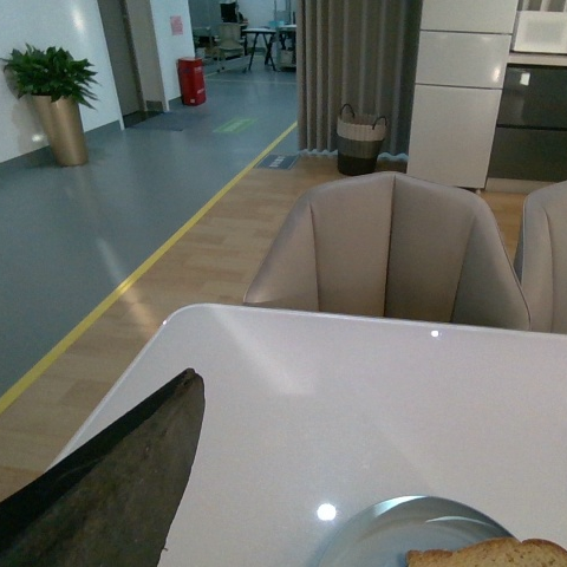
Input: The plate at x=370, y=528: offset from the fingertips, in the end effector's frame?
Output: right: 0.8 cm, down: 33.6 cm and forward: 18.7 cm
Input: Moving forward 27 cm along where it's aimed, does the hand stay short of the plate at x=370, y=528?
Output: no
